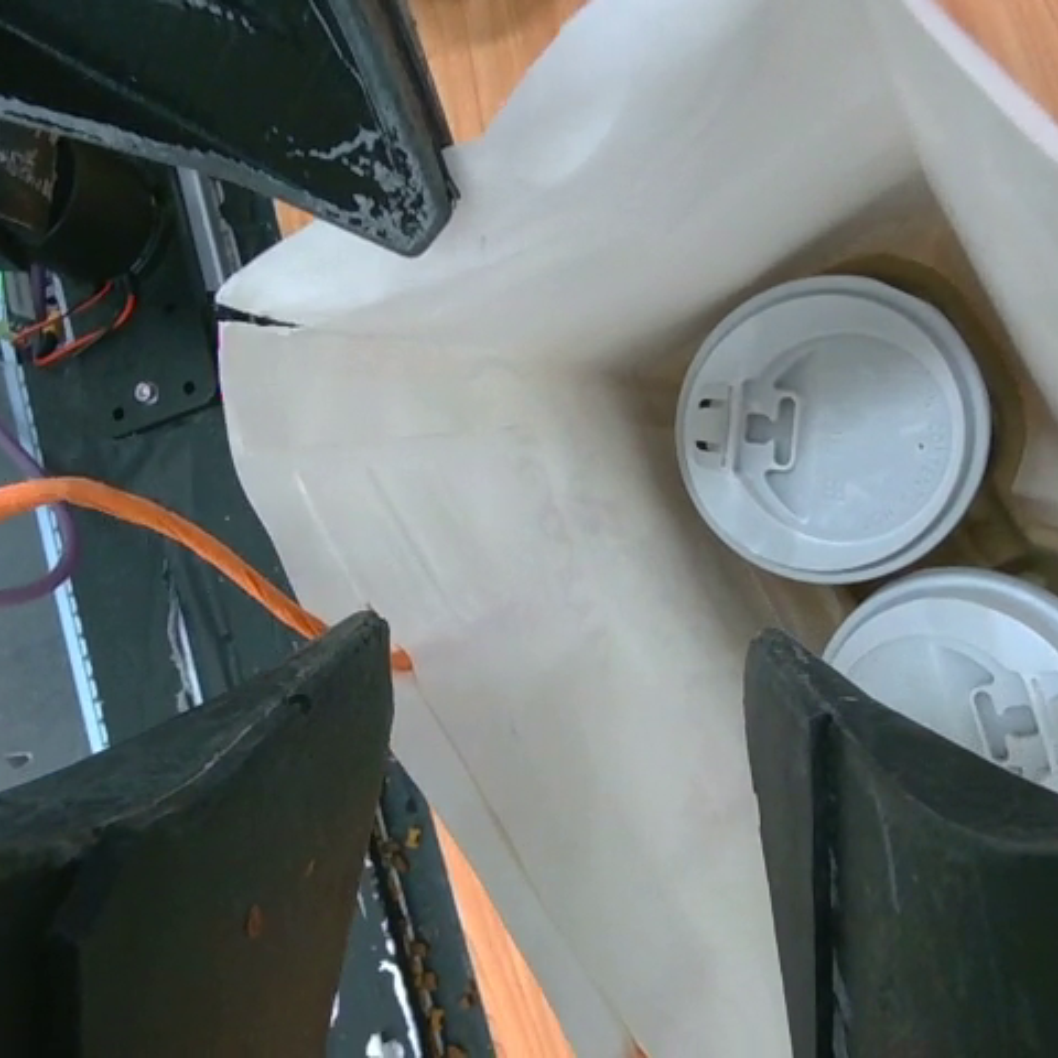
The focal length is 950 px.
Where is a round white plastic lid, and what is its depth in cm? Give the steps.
Location: (836, 397)
Edges: (688, 372), (977, 488)
Apparent size = √((977 − 688)² + (488 − 372)²) = 311 px
True size ≈ 8.0 cm
Distance from the camera = focal length × true size ÷ apparent size = 950 × 8.0 ÷ 311 = 24.4 cm
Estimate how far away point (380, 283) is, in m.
0.177
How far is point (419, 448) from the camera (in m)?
0.200
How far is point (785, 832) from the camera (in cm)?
11.2
